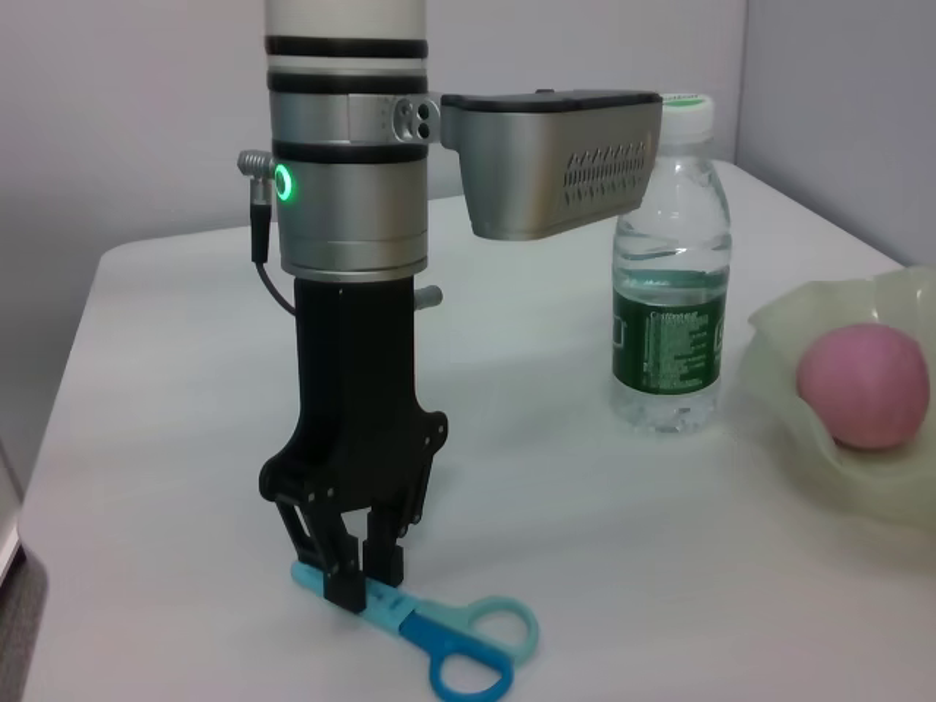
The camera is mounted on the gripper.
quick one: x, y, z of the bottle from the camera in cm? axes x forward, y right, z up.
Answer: (45.3, 9.8, 3.5)
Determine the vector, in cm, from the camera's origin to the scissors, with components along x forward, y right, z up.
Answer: (37.5, -0.9, -12.3)
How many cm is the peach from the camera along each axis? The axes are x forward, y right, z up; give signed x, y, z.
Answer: (44.7, 19.7, -1.5)
